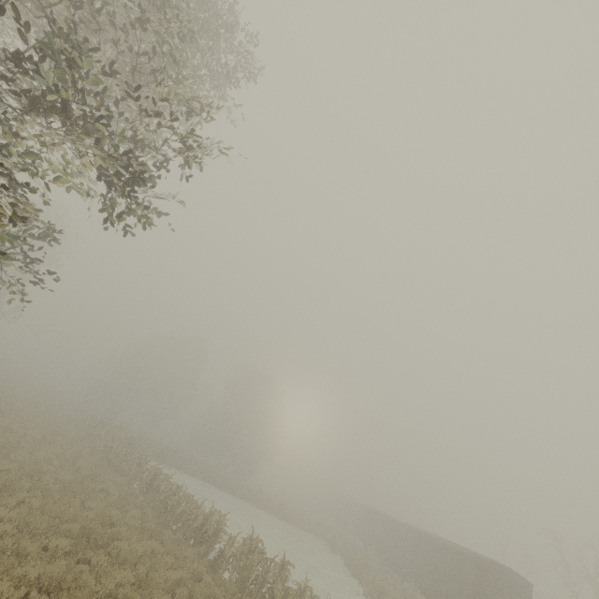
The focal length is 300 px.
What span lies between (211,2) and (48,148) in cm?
809

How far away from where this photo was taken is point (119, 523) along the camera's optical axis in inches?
499

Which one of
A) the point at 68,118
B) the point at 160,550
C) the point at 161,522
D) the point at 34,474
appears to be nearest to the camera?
the point at 68,118

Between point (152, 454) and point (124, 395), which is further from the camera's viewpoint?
point (124, 395)

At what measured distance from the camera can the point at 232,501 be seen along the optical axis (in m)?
35.0

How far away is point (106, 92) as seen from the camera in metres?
5.04

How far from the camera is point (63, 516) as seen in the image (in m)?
11.0

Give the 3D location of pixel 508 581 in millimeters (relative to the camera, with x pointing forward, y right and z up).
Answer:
(17672, 12343, -16650)

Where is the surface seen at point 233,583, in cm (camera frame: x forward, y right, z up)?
(1163, -256, -1103)

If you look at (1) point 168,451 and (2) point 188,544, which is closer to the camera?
(2) point 188,544

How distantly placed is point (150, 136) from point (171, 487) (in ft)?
62.4

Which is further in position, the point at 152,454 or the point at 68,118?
the point at 152,454

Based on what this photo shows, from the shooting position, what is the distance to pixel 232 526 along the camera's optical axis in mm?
24828

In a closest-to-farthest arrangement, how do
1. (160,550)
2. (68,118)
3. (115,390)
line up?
(68,118)
(160,550)
(115,390)

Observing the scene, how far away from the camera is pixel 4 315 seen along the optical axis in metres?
32.8
